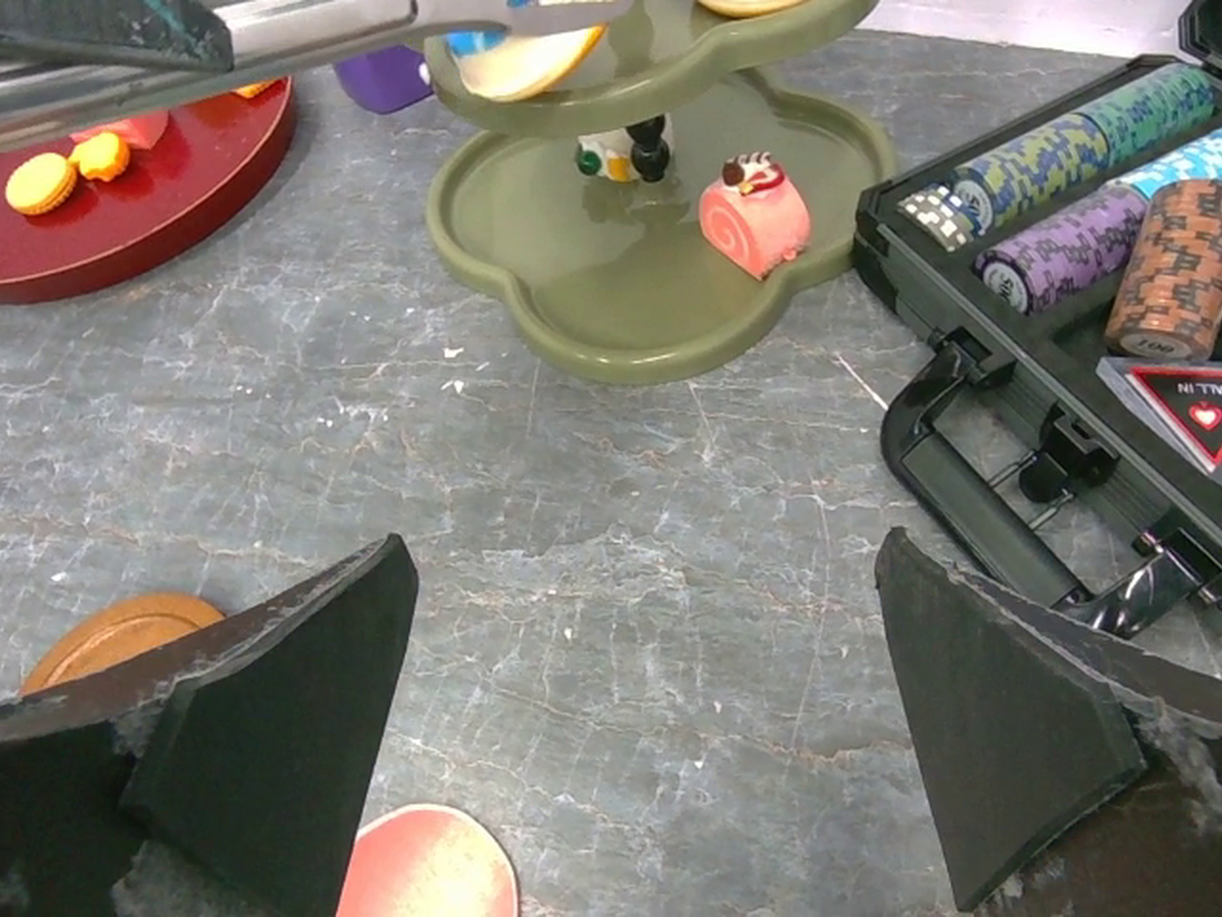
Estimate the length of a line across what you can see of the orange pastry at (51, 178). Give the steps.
Real size ≈ 4.9 cm
Endpoints: (9, 200), (74, 167)
Size in the image = √((74 - 9)² + (200 - 167)²) = 73 px
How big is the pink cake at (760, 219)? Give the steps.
Real size ≈ 5.6 cm
Endpoints: (720, 180), (796, 255)
Size in the image = √((796 - 720)² + (255 - 180)²) = 107 px
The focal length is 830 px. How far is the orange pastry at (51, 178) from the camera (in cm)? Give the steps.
Distance = focal length · real size / size in the image = 830 · 4.9 / 73 = 55.7 cm
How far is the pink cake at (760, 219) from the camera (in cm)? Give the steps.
Distance = focal length · real size / size in the image = 830 · 5.6 / 107 = 43.4 cm
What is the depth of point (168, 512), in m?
0.426
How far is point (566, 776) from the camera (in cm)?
33.1
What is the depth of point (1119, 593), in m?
0.309
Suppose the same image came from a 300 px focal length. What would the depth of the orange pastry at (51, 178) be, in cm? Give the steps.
Distance = focal length · real size / size in the image = 300 · 4.9 / 73 = 20.1 cm
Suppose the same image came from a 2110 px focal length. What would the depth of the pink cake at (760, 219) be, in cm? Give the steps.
Distance = focal length · real size / size in the image = 2110 · 5.6 / 107 = 110.4 cm
